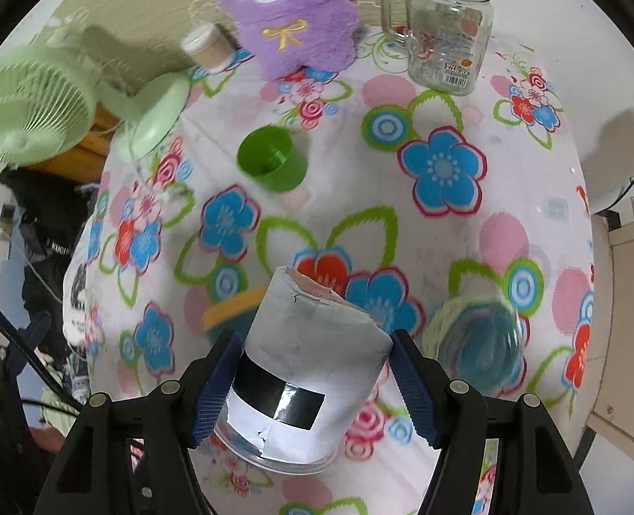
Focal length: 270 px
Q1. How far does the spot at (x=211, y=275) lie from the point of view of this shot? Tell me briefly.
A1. The spot at (x=211, y=275) sits 26.5cm from the camera.

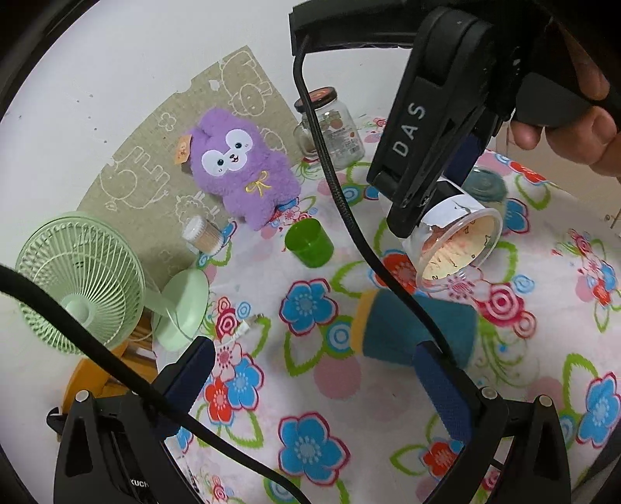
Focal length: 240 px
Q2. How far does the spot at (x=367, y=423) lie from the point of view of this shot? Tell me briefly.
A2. The spot at (x=367, y=423) sits 20.1cm from the camera.

